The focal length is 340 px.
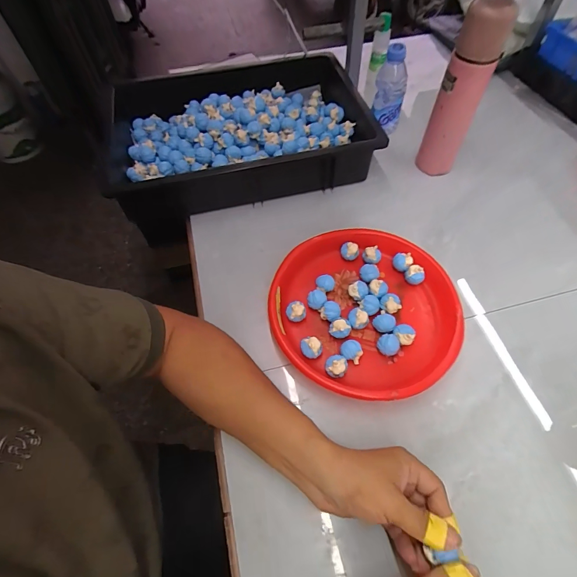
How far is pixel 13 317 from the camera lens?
0.833 feet

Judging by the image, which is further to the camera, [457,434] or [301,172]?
[301,172]

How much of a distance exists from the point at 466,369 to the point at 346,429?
0.583 ft

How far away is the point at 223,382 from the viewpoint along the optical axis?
0.376 meters

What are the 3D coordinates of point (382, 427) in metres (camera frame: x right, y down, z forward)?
(0.112, 0.165, 0.407)

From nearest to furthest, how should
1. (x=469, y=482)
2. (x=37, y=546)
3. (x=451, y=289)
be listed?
(x=37, y=546), (x=469, y=482), (x=451, y=289)

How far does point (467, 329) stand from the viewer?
0.464 m

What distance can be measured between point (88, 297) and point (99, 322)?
27mm

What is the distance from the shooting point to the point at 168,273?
1.265m

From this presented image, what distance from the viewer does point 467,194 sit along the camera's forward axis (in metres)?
0.610

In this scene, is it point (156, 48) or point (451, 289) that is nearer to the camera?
point (451, 289)

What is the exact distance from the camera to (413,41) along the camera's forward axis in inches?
36.77

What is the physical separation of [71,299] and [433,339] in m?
0.416

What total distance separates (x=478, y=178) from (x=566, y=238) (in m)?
0.178

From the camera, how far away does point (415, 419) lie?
1.348 feet

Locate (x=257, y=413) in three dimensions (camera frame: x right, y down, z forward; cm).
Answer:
(-3.1, 12.8, 35.3)

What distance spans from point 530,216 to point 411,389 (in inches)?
16.22

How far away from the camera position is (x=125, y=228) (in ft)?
5.023

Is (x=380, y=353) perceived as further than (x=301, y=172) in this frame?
No

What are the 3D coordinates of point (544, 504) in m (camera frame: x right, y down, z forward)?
(0.272, 0.230, 0.360)

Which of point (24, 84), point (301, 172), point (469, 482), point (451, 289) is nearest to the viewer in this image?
point (469, 482)

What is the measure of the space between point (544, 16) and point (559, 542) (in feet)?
3.020

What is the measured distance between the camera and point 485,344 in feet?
1.492
